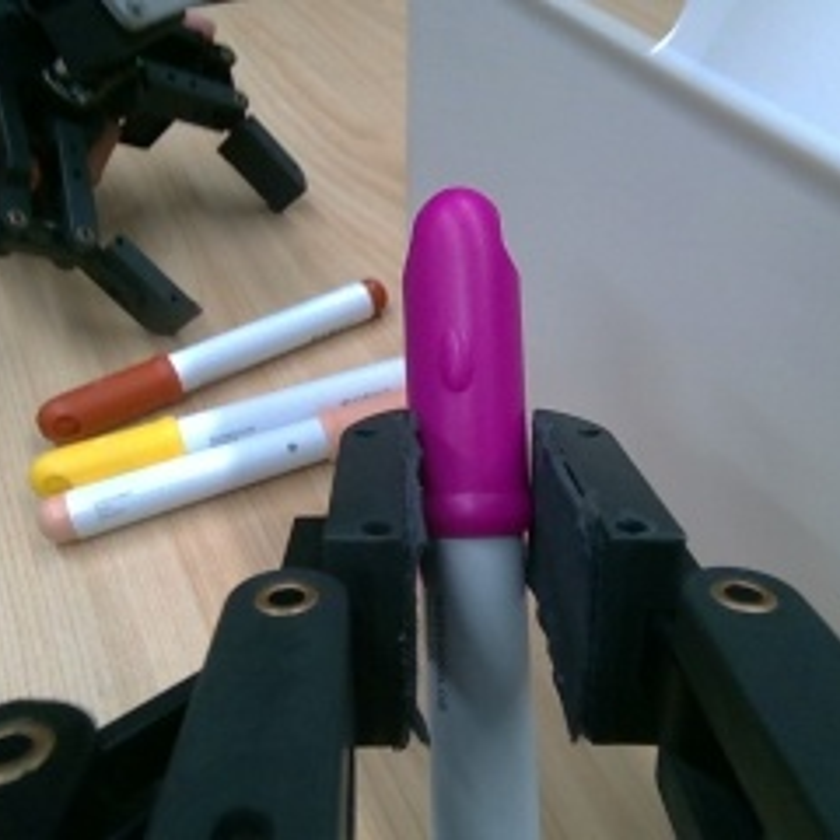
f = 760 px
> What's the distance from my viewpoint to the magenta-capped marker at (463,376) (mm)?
The magenta-capped marker at (463,376) sits about 109 mm away.
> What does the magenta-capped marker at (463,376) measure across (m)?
The magenta-capped marker at (463,376): about 0.017 m.
